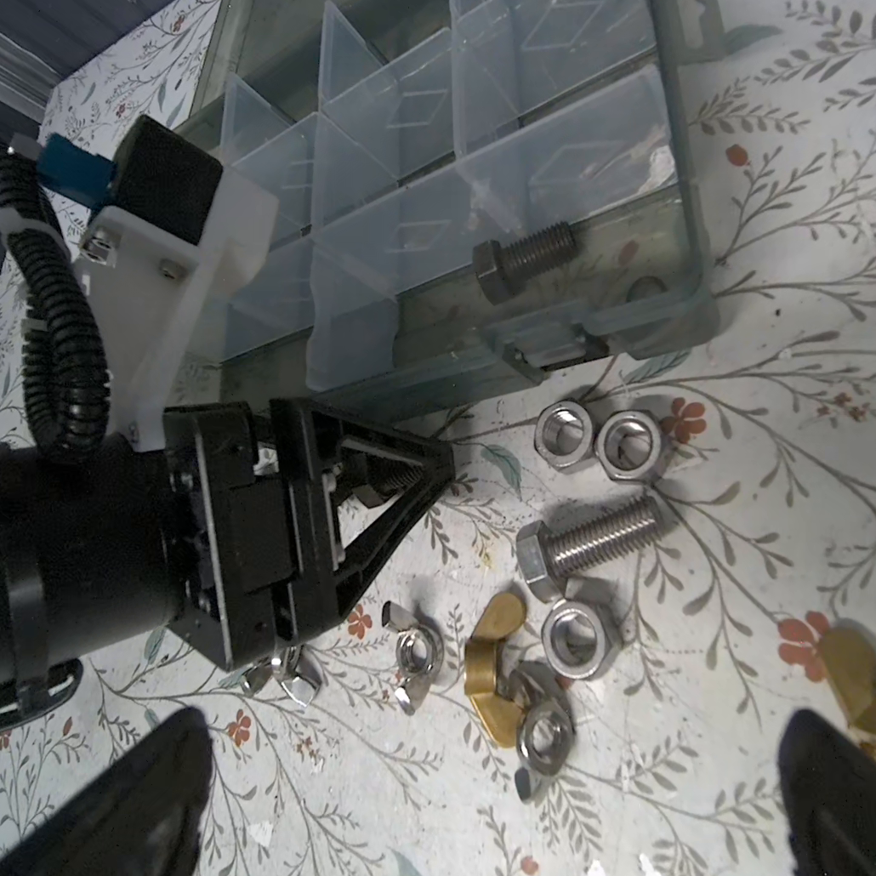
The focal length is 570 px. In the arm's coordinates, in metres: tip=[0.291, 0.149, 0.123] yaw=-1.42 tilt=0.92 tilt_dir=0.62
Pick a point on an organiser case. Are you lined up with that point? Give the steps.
Organiser case: pixel (691, 207)
Where the gripper would land if lowered straight down: (667, 678)
Offset right in the image ≈ 0.033 m
Offset up in the image ≈ 0.124 m
Image right, in the arm's axes = (cos(yaw), sin(yaw)) = (cos(-1.42), sin(-1.42)) = (0.150, -0.989)
Image up, in the arm's axes = (-sin(yaw), cos(yaw)) = (0.989, 0.150)
Move = offset right × image right + offset up × image up = 0.033 × (0.150, -0.989) + 0.124 × (0.989, 0.150) = (0.128, -0.014) m
Target = tip + move = (0.291, 0.149) + (0.128, -0.014) = (0.419, 0.135) m
Distance to move = √(0.128² + (-0.014)²) = 0.129 m
Lined up (within 0.02 m)? 0.129 ≥ 0.02, so no
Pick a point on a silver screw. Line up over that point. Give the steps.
Silver screw: pixel (583, 537)
Where the gripper would land if lowered straight down: (667, 678)
Offset right in the image ≈ -0.021 m
Offset up in the image ≈ 0.043 m
Image right, in the arm's axes = (cos(yaw), sin(yaw)) = (cos(-1.42), sin(-1.42)) = (0.150, -0.989)
Image up, in the arm's axes = (-sin(yaw), cos(yaw)) = (0.989, 0.150)
Move = offset right × image right + offset up × image up = -0.021 × (0.150, -0.989) + 0.043 × (0.989, 0.150) = (0.039, 0.027) m
Target = tip + move = (0.291, 0.149) + (0.039, 0.027) = (0.330, 0.176) m
Distance to move = √(0.039² + 0.027²) = 0.047 m
Lined up already (within 0.02 m)? 0.047 ≥ 0.02, so no
